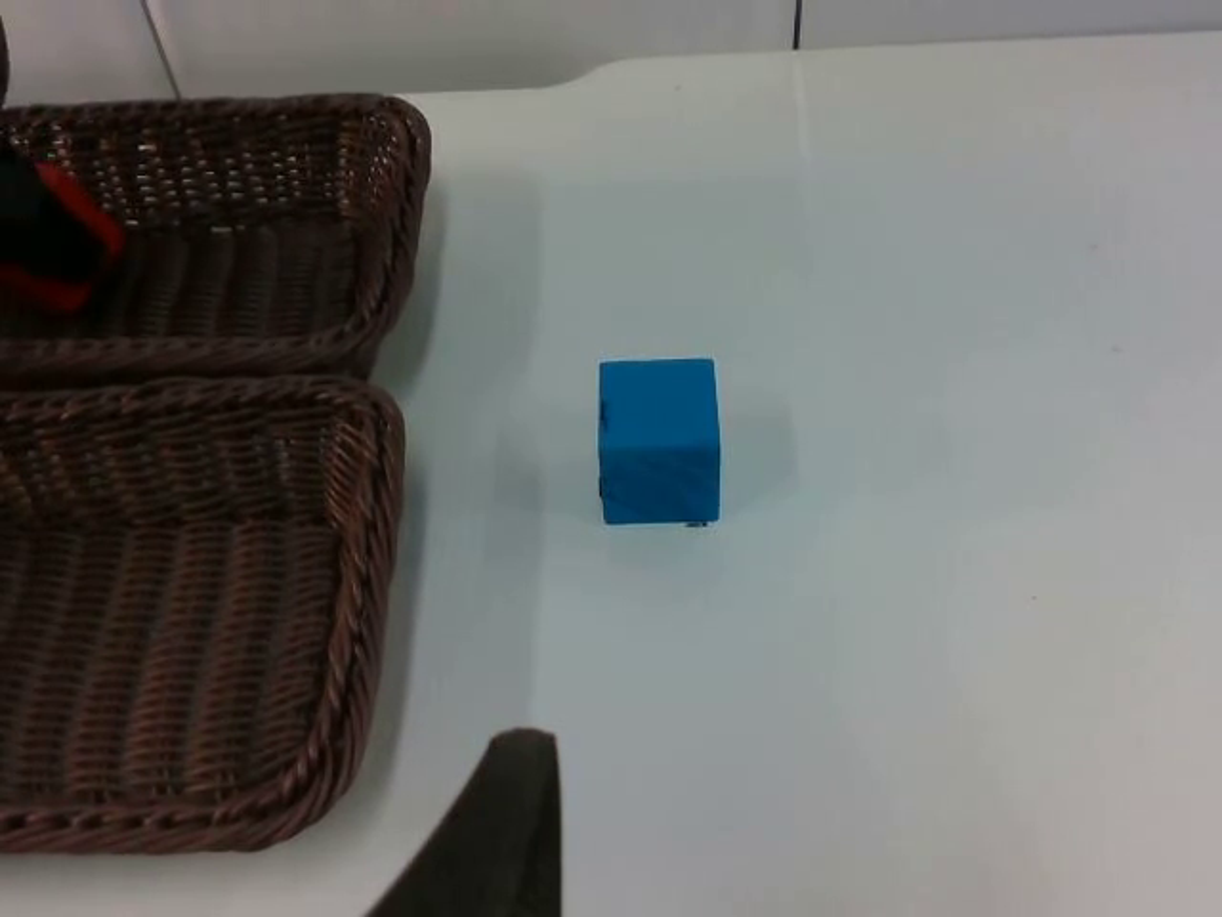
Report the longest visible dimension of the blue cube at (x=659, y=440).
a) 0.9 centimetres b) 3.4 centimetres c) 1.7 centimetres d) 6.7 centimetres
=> d
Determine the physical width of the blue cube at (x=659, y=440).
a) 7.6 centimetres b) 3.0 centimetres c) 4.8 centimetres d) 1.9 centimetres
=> c
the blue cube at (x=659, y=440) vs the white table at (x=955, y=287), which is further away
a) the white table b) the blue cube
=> a
